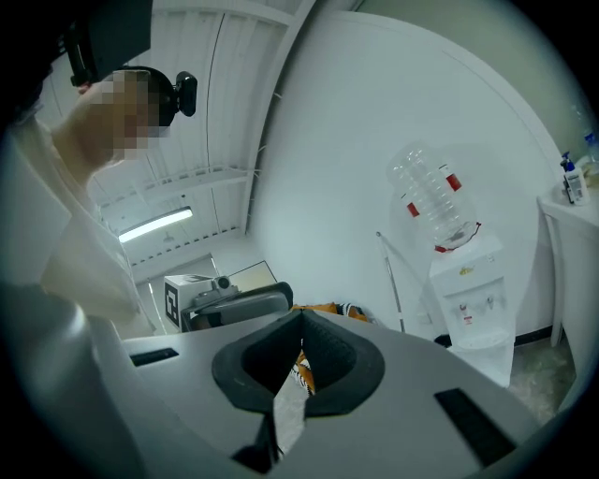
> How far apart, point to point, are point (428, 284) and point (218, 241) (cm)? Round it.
About 392 cm.
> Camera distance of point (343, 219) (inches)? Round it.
Its depth is about 43 in.
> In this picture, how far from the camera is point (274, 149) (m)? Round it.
1.50 m, roughly.
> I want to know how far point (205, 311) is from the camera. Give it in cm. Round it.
Around 13 cm.
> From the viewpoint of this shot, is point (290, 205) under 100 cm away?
no
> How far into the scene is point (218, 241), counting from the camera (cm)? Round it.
Around 329 cm.
